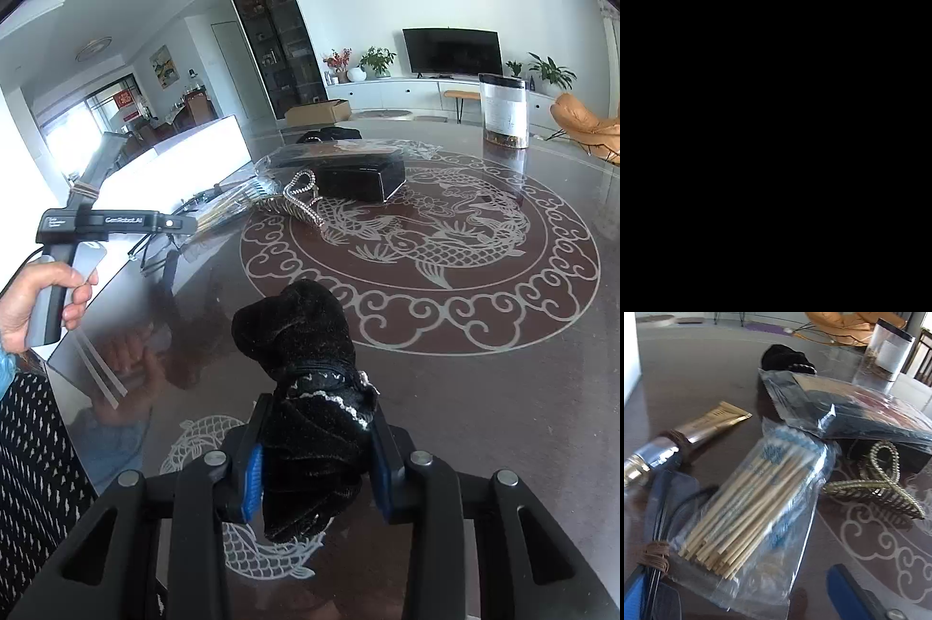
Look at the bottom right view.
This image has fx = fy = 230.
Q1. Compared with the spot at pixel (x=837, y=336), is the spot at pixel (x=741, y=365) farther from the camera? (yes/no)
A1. No

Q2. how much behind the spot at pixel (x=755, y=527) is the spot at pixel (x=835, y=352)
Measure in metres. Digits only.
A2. 0.326

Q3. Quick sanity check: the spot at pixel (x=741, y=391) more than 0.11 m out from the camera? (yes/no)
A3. Yes

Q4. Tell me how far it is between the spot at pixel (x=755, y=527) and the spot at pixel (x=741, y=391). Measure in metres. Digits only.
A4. 0.173

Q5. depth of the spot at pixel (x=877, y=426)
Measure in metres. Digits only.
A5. 0.178

